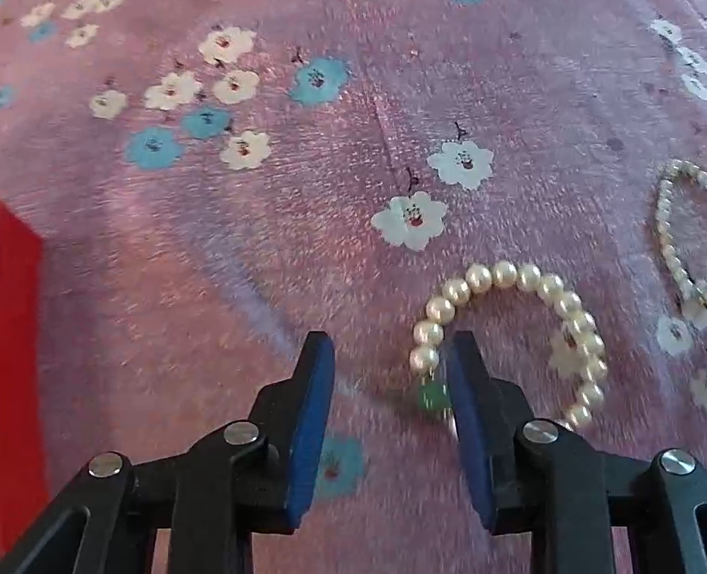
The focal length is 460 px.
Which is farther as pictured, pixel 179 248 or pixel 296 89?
pixel 296 89

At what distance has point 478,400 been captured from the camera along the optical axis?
91 millimetres

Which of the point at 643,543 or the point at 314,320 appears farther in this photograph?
the point at 314,320

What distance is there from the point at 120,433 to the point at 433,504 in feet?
0.355

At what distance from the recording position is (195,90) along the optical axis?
0.187 meters

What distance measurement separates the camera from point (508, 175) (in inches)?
6.72

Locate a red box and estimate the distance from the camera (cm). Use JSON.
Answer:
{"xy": [15, 294], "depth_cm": 14.1}

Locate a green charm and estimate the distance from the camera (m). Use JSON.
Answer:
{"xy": [433, 397], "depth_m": 0.146}

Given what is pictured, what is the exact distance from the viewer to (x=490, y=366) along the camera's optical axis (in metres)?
0.149

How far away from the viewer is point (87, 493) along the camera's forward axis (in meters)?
0.063

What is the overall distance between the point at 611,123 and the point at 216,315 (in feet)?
0.621

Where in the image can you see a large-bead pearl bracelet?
(544, 294)

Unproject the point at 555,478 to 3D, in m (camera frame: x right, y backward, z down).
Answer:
(0.032, -0.066, 0.033)

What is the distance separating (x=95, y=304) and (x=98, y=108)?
99 mm

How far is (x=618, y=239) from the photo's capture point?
0.161 metres

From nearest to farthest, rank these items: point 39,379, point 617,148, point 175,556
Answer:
point 175,556 → point 39,379 → point 617,148

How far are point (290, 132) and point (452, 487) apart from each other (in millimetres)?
146

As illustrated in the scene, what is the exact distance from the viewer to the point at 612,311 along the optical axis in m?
0.153

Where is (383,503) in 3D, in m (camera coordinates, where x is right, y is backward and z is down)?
(0.008, -0.136, 0.070)

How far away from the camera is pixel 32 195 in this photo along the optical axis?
6.77 inches
